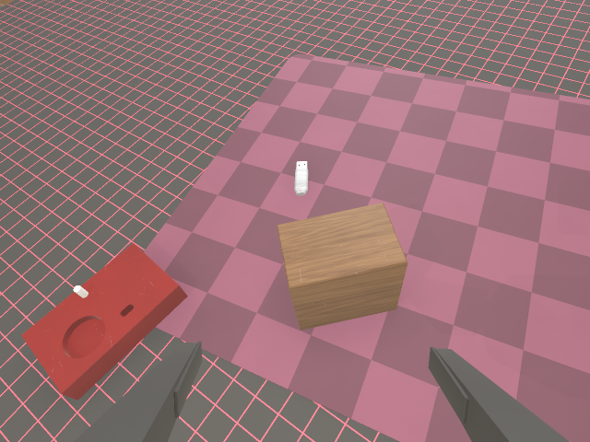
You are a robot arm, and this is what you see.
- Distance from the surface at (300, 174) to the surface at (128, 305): 215 mm
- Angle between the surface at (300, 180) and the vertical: 89 degrees
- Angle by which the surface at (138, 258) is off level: 0 degrees
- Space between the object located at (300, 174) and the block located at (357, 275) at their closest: 89 mm
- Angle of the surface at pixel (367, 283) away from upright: 0 degrees
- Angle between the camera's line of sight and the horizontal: 54 degrees
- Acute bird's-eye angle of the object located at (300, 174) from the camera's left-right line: 88 degrees
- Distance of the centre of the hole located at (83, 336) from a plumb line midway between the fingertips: 215 mm
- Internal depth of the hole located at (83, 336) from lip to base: 7 mm
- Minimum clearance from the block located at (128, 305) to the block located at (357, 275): 97 mm
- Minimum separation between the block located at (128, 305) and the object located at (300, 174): 151 mm
